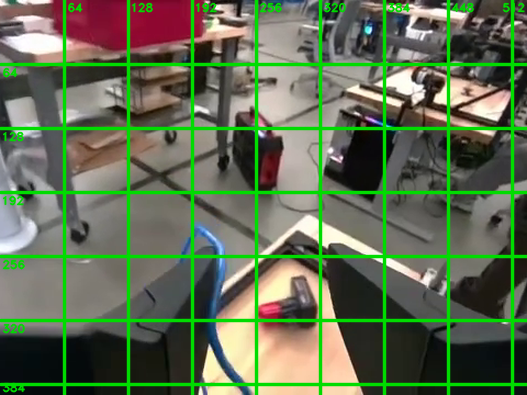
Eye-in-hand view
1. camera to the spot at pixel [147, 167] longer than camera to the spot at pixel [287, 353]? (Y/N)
Y
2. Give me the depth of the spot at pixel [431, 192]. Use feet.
9.0 feet
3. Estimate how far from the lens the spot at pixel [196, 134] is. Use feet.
10.1 feet
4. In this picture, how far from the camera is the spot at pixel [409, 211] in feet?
8.2 feet
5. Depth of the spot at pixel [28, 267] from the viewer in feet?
5.5 feet
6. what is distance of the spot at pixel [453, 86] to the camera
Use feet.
7.5 feet
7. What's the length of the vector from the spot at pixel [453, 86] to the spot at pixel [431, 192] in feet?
2.6 feet
